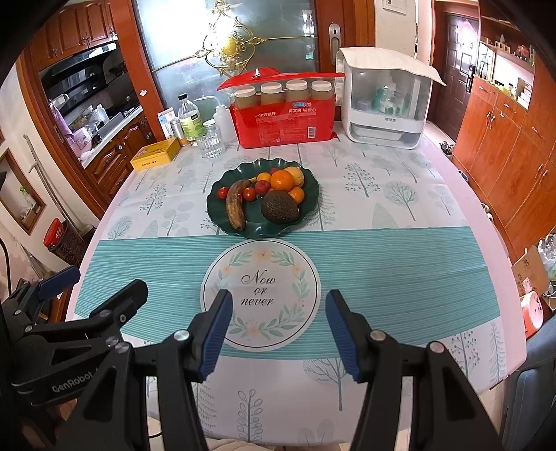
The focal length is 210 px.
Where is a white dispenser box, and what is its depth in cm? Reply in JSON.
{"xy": [383, 96], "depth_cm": 43.9}
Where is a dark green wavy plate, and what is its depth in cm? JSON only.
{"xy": [257, 227], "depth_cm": 41.1}
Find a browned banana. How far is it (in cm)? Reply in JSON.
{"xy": [234, 199], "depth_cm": 42.1}
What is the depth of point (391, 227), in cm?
38.6
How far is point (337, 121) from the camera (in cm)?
67.3
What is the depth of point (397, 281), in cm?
32.2
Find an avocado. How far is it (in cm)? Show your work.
Pixel: (278, 207)
Opposite edges: (265, 195), (292, 221)
Size in the image = √((292 − 265)² + (221 − 195)²) = 37 px
Physical size ≈ 6.8 cm
Distance from the camera = focal length × physical size / size in the image = 210 × 6.8 / 37 = 38.6 cm
